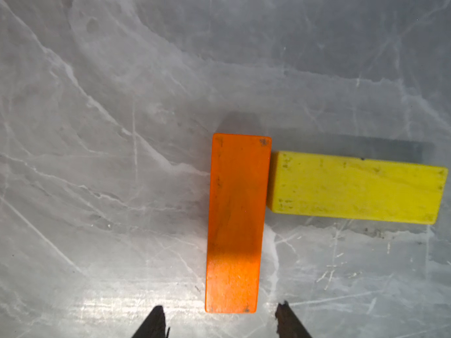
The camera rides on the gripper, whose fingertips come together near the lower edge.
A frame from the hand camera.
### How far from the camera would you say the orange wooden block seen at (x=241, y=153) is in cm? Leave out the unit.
10.7

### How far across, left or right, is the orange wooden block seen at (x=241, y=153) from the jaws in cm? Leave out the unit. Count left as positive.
-0.8

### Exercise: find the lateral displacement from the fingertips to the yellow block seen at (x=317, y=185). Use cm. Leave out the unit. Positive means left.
-4.7

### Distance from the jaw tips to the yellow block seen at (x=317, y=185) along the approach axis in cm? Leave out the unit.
3.9

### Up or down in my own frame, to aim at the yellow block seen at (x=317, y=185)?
up

